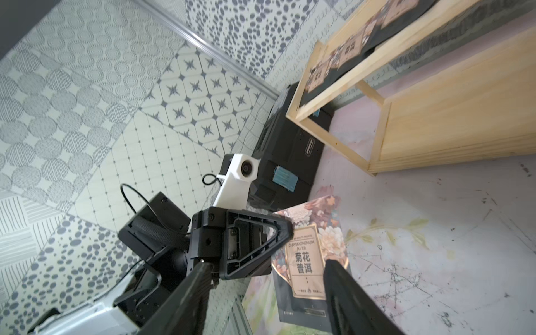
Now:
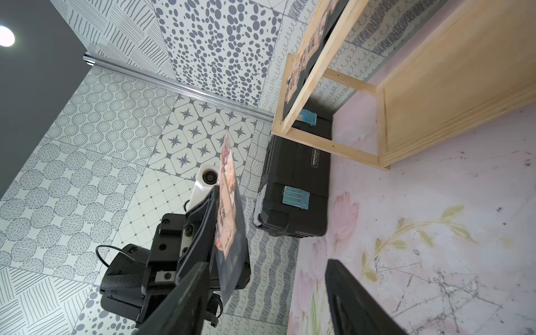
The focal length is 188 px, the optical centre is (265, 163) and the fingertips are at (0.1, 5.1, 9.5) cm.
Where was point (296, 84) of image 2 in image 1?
[323, 77]
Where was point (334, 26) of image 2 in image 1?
[383, 43]
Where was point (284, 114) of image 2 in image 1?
[303, 101]
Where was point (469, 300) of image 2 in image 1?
[409, 288]
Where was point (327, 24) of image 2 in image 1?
[374, 37]
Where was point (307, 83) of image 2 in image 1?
[339, 84]
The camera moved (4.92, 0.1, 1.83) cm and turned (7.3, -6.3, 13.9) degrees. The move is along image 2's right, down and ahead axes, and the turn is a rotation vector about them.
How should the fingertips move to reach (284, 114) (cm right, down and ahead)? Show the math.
In image 1: (303, 101)
Lens distortion: small
Without the rotation = (303, 101) rotated by (-7.3, 6.3, -13.9) degrees = (310, 116)
Disparity in x = 310 - 284 = 26 px
Pixels from centre = 310 - 265 = 45 px
Depth = (focal length × move right - pixels from centre × move ahead) / disparity = (188 × 4.92 - 45 × 1.83) / 26 = (924.96 - 82.35) / 26 = 842.61 / 26 = 32.4 cm
Right of the camera ≈ 3.4 cm
Down from the camera ≈ -8.0 cm
From the fingertips = (right, down, depth) - fingertips = (3.4, -8.0, 32.4) - (0.1, 5.1, 9.5) = (3.3, -13.1, 22.9) cm
Between the fingers? no
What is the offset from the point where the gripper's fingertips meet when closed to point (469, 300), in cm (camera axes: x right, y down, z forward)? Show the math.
In image 1: (409, 288)
Lens distortion: small, but non-square pixels can throw off triangulation
Estimated depth ≈ 19.7 cm
Right of the camera ≈ 21.5 cm
Down from the camera ≈ 13.5 cm
From the fingertips = (right, down, depth) - fingertips = (21.5, 13.5, 19.7) - (0.1, 5.1, 9.5) = (21.4, 8.4, 10.2) cm
Between the fingers? no
